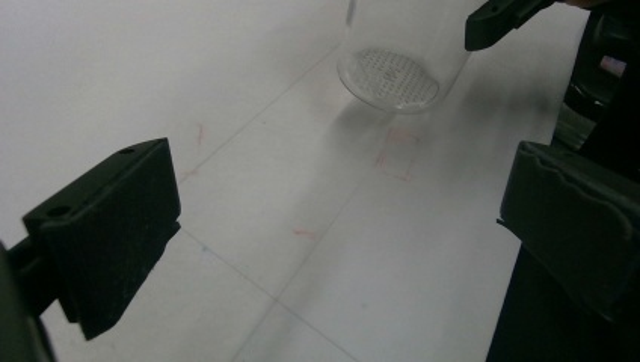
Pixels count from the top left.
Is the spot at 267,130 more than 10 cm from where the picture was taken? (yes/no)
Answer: yes
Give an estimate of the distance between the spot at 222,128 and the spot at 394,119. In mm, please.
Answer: 132 mm
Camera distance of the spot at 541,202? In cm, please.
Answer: 7.4 cm
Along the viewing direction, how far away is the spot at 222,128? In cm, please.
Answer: 23.4 cm
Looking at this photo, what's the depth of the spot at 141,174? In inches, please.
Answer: 2.7 in
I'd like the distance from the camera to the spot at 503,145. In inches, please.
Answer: 10.3 in
